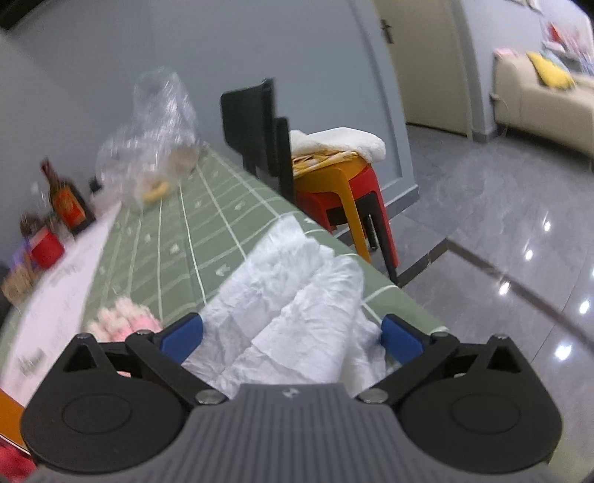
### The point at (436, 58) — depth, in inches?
From the viewpoint of this photo, the point at (436, 58) is 60.0 in away.

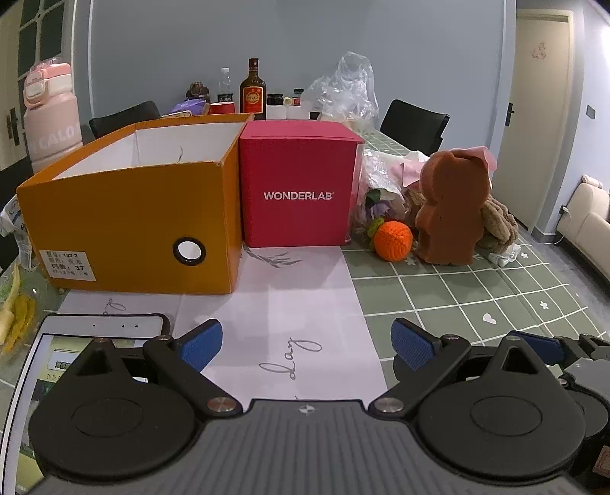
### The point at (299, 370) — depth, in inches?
From the viewpoint of this photo, the point at (299, 370) is 7.0 in away.

